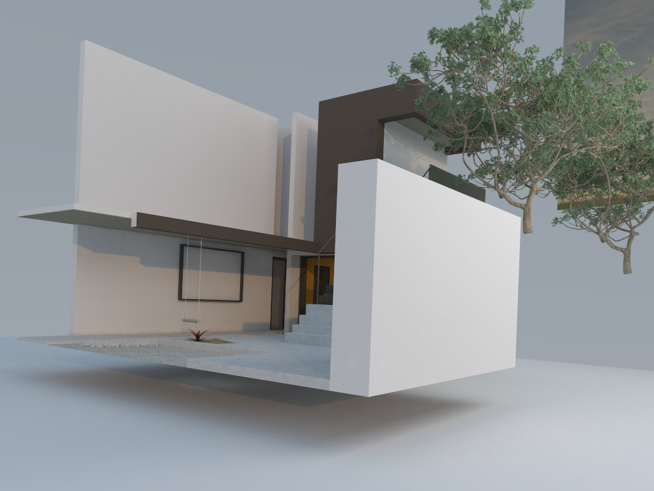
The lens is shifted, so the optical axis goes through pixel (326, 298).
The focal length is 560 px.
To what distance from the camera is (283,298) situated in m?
15.9

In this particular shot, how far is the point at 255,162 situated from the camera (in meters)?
14.9

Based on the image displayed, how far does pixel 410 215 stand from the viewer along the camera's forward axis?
6137 millimetres

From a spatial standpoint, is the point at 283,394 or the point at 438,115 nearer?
the point at 283,394

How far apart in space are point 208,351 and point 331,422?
299 cm

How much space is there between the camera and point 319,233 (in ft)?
45.6

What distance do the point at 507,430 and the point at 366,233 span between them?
11.2ft

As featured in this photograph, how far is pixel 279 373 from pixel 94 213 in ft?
16.8

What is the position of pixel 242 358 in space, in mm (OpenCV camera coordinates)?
(-1126, 799, 7503)

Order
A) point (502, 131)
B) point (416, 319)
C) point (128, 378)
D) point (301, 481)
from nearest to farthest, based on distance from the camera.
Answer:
1. point (301, 481)
2. point (416, 319)
3. point (128, 378)
4. point (502, 131)

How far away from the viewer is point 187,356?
8.58 m

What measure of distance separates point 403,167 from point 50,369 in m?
9.14

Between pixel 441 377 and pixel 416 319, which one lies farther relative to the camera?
pixel 441 377

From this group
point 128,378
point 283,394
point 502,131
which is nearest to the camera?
point 283,394

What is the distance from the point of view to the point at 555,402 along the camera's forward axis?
31.3ft

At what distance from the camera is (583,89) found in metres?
9.62

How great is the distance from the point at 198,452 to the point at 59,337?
20.1ft

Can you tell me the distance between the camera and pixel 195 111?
43.4ft

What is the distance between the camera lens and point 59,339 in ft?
32.7

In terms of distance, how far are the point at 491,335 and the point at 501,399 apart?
2.03 m

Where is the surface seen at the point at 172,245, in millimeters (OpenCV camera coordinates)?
(-3512, -1207, 12841)

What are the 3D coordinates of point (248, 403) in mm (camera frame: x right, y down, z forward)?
(-1161, 1554, 8364)
